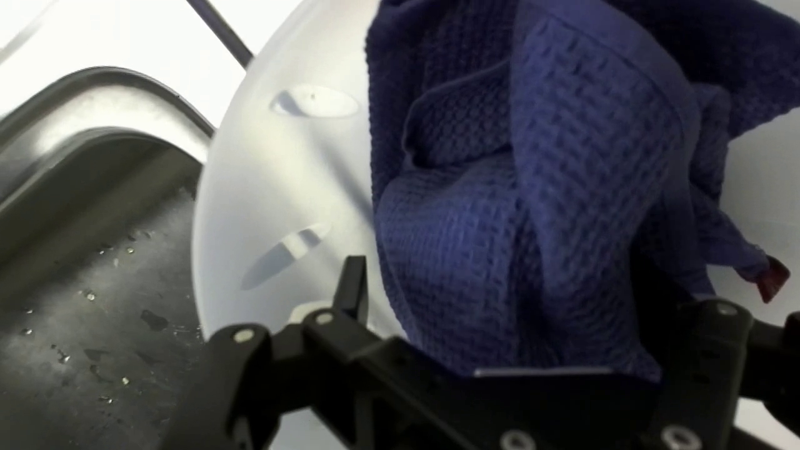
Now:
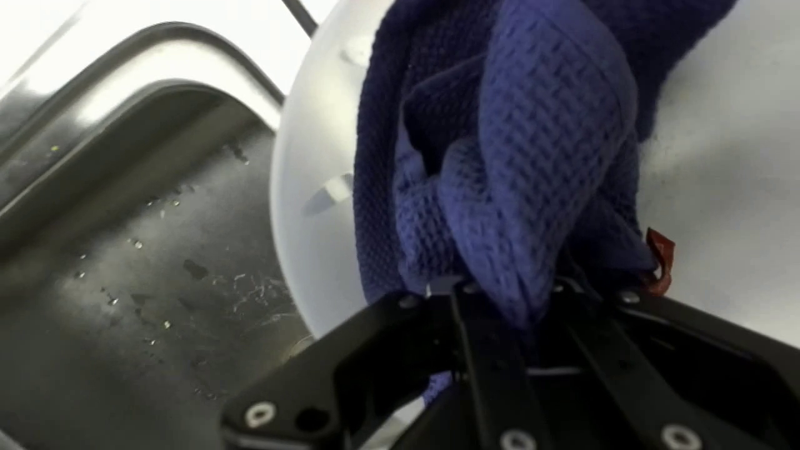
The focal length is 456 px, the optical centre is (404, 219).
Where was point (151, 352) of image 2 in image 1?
[108, 411]
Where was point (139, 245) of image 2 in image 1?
[91, 297]
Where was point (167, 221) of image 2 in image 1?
[122, 270]
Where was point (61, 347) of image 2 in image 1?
[5, 412]
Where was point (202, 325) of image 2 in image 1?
[164, 380]
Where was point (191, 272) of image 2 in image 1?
[149, 323]
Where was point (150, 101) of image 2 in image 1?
[84, 151]
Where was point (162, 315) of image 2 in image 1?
[119, 371]
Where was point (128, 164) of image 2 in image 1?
[74, 213]
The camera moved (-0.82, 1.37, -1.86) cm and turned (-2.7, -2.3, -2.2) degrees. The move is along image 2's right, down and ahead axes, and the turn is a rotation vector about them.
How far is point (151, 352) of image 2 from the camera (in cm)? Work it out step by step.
Match in image 1: (108, 411)
Lens distortion: small
Corrected for the turn = (108, 411) rotated by (2.7, 2.3, 2.2) degrees = (132, 371)
Shift in x = 132 − 151 = -19 px
Pixels from centre = 132 − 404 = -272 px
Depth = (focal length × move right − pixels from centre × move ahead) / shift = (456 × (-0.82) − (-272) × (-1.86)) / (-19) = (-373.92 − 505.92) / (-19) = -879.84 / (-19) = 46.3 cm
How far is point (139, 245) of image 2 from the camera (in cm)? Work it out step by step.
Match in image 1: (91, 297)
Lens distortion: small
Corrected for the turn = (91, 297) rotated by (2.7, 2.3, 2.2) degrees = (117, 262)
Shift in x = 117 − 139 = -22 px
Pixels from centre = 117 − 404 = -287 px
Depth = (focal length × move right − pixels from centre × move ahead) / shift = (456 × (-0.82) − (-287) × (-1.86)) / (-22) = (-373.92 − 533.82) / (-22) = -907.74 / (-22) = 41.3 cm
